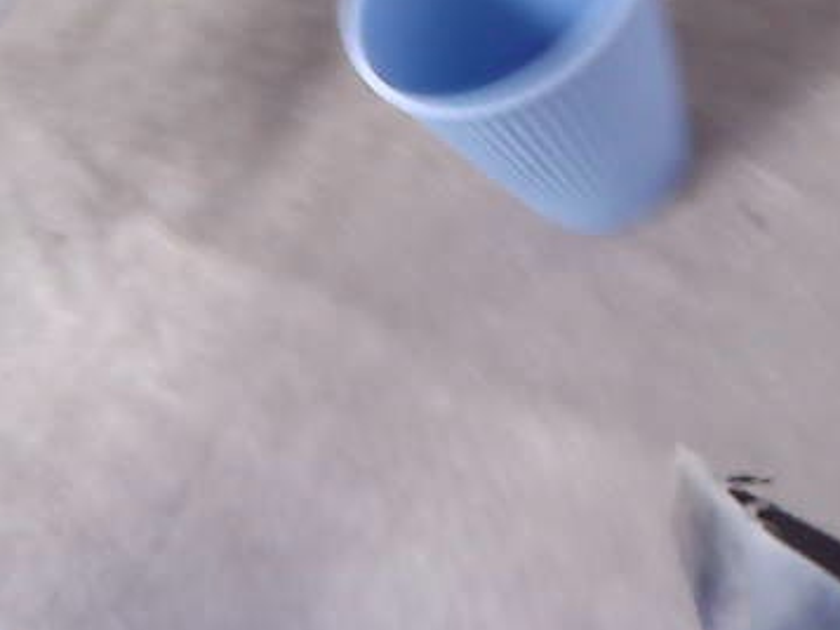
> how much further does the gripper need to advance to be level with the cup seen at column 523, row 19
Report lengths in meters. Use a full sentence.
Along the tool axis, the cup seen at column 523, row 19 sits beyond the tool tip by 0.236 m.
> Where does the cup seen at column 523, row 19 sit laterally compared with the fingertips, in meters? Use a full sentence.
Taken left-right from the claw, the cup seen at column 523, row 19 is located 0.067 m right.
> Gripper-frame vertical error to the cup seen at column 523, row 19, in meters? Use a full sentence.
For the arm to point straight at the cup seen at column 523, row 19, its up/down shift in gripper coordinates is 0.029 m up.
